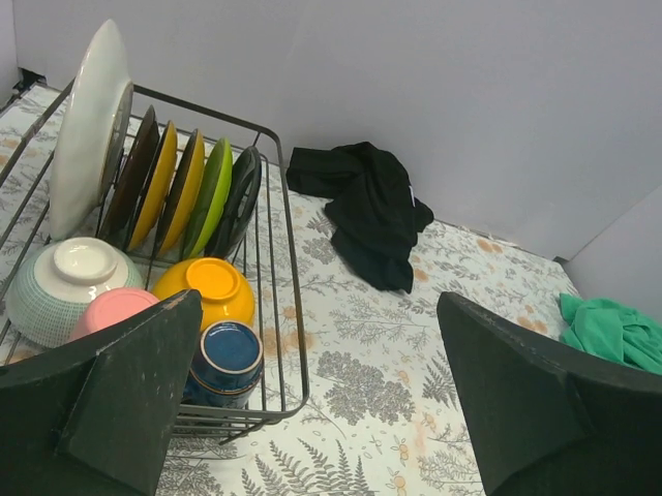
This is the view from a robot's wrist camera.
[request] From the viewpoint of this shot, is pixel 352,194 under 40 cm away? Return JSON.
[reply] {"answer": false}
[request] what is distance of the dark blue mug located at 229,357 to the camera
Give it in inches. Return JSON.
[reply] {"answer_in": 12.3}
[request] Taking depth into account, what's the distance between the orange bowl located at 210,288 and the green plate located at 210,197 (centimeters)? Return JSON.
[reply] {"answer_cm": 9.2}
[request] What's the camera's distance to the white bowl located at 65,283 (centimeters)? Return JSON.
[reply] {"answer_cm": 32.8}
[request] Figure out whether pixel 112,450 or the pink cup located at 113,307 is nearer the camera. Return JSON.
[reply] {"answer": "pixel 112,450"}
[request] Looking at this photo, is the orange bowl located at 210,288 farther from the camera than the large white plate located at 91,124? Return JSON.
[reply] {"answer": true}
